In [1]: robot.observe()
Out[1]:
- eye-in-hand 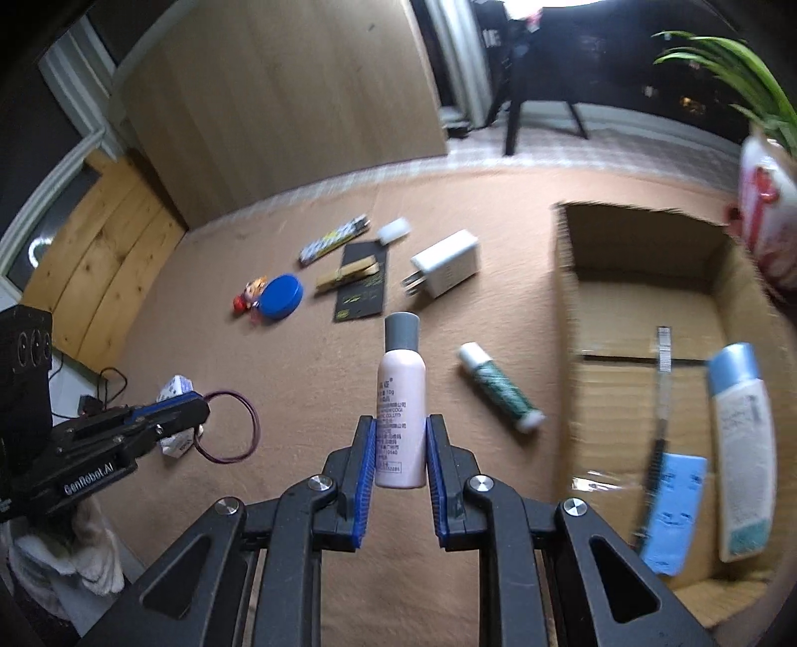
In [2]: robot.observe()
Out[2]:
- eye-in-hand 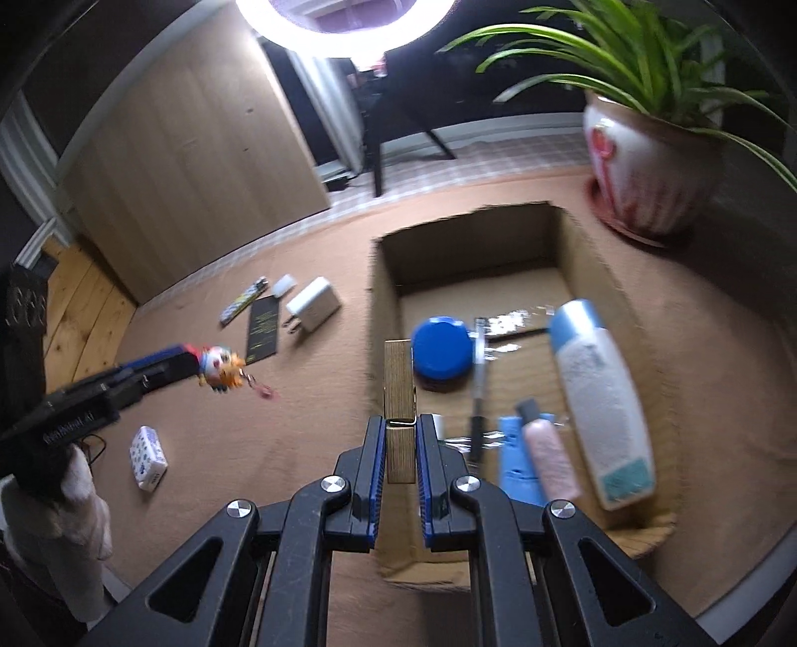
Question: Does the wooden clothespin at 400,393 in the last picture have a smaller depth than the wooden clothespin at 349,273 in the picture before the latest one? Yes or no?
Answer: yes

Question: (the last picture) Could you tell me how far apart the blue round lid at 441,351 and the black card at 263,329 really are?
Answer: 0.224 m

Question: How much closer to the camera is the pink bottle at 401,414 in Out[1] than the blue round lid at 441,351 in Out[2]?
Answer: 0.120 m

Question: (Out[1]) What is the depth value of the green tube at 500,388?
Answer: 0.183 m

